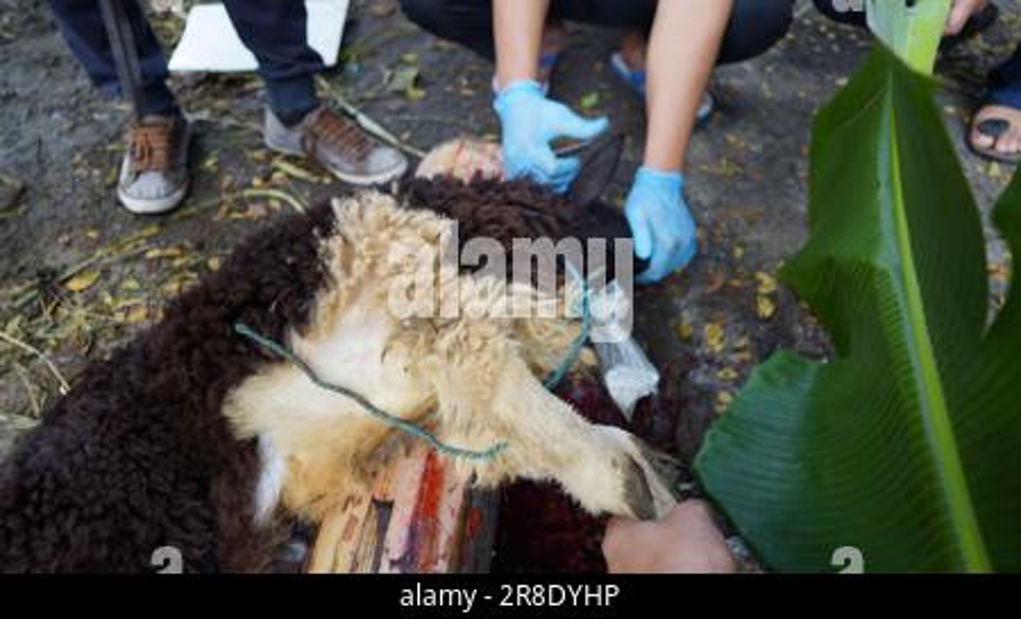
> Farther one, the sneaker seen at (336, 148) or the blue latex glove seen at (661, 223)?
sneaker
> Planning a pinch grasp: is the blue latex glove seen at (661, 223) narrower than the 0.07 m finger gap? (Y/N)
N
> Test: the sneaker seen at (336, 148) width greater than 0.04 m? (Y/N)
Y
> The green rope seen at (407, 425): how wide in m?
0.01
